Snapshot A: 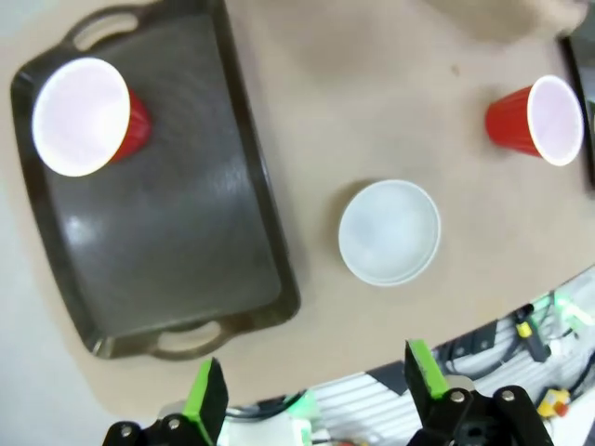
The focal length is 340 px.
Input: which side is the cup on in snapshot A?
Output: Left.
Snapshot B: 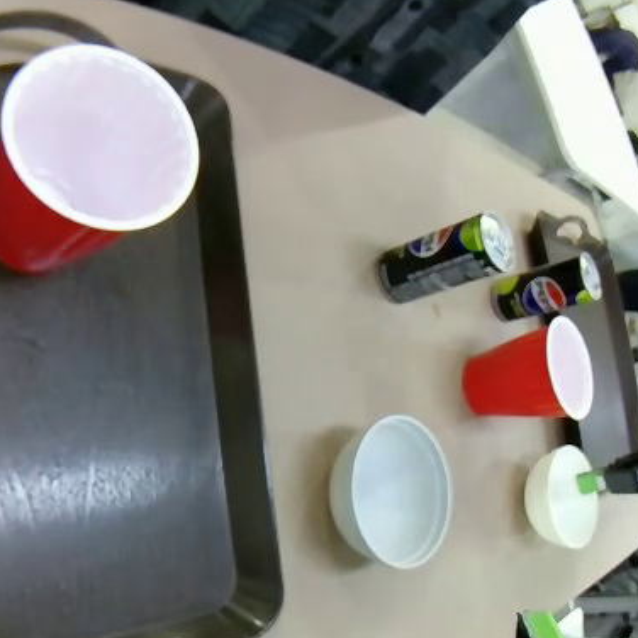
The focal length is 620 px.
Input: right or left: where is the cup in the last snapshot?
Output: Left.
